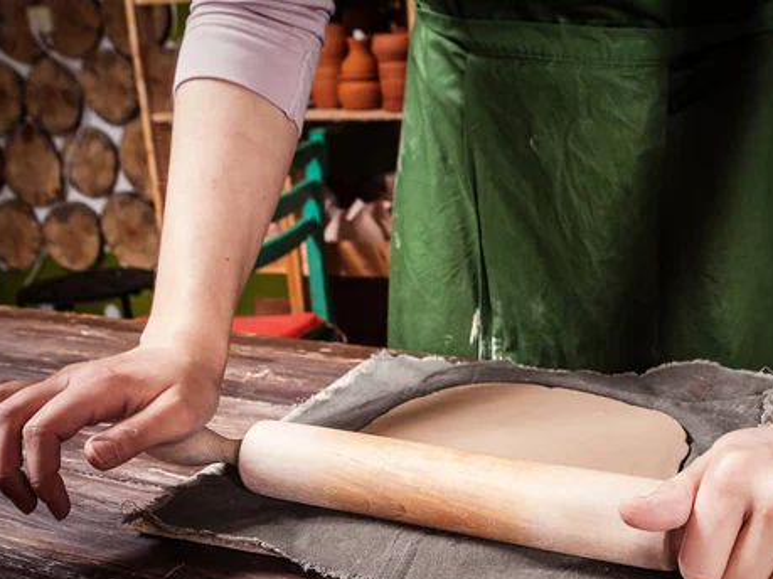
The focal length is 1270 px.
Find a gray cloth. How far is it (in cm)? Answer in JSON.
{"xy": [452, 552], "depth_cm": 84.0}
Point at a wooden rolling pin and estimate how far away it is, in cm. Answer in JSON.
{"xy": [438, 487], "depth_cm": 84.2}
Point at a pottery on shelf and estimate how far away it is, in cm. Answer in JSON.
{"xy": [329, 68], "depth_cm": 202.1}
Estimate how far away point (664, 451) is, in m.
0.918
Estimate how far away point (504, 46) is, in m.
1.116
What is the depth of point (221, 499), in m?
0.894
